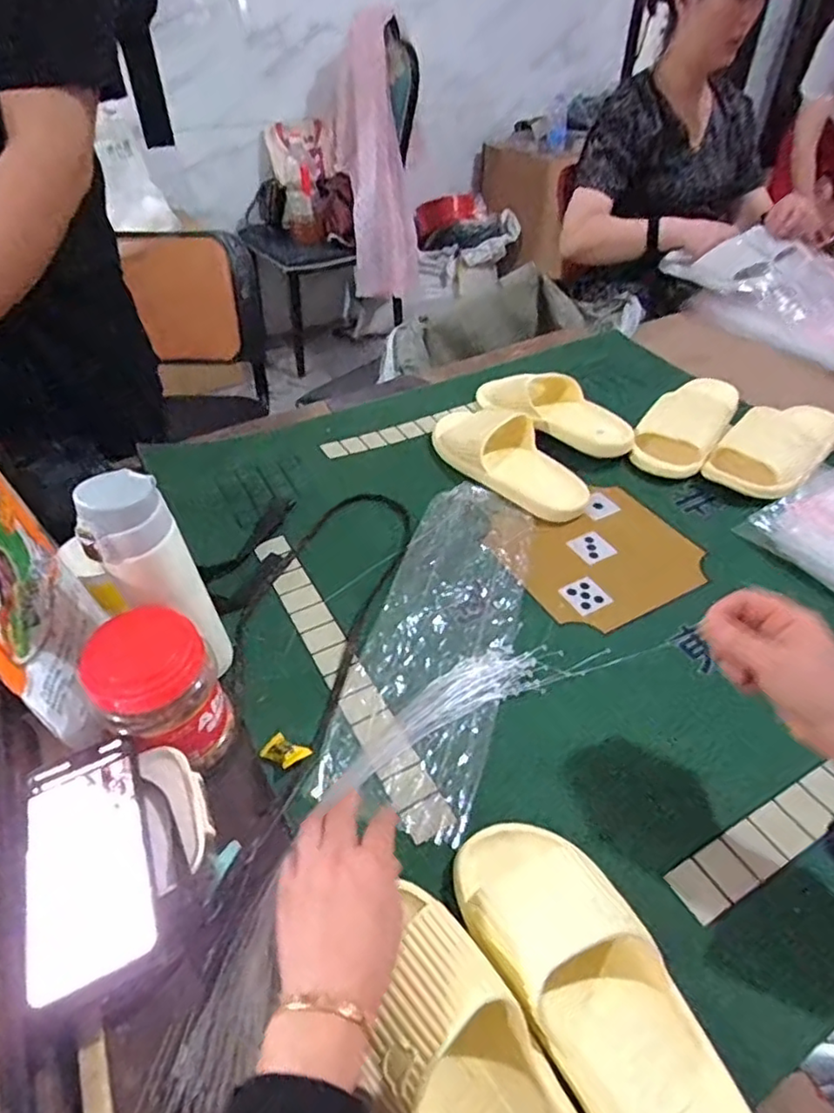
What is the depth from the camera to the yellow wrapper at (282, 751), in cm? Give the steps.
Edge pixels: (259, 754), (312, 749)
True span across the view ≈ 4.6 cm
Span in the image = sqrt((312 - 259)^2 + (754 - 749)^2) = 53 px
Focal length ≈ 630 px
Depth = focal length * true span / span in the image = 630 * 4.6 / 53 = 54.7 cm
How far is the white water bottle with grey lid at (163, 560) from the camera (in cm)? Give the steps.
Edge pixels: (116, 470), (220, 677)
True span across the view ≈ 19.6 cm
Span in the image = sqrt((220 - 116)^2 + (677 - 470)^2) = 232 px
Depth = focal length * true span / span in the image = 630 * 19.6 / 232 = 53.2 cm
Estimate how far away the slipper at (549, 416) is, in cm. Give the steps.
Edge pixels: (482, 385), (629, 452)
True span across the view ≈ 23.3 cm
Span in the image = sqrt((629 - 482)^2 + (452 - 385)^2) = 162 px
Depth = focal length * true span / span in the image = 630 * 23.3 / 162 = 90.6 cm
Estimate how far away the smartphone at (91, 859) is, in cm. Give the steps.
Edge pixels: (88, 753), (88, 988)
True span across the view ≈ 15.6 cm
Span in the image = 988 - 753 = 235 px
Depth = focal length * true span / span in the image = 630 * 15.6 / 235 = 41.8 cm
